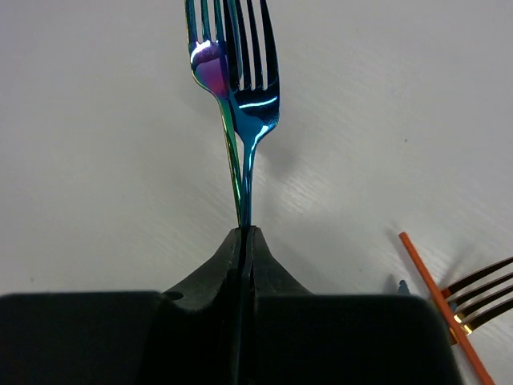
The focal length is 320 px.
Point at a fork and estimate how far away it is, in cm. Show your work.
Pixel: (255, 102)
Edges: (233, 113), (279, 110)
Apparent size = √((279 − 233)² + (113 − 110)²) = 46 px
Physical size ≈ 1.9 cm
Depth = focal length × physical size / apparent size = 320 × 1.9 / 46 = 13.2 cm
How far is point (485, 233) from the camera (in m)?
0.18
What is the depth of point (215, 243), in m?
0.20
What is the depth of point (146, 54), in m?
0.23
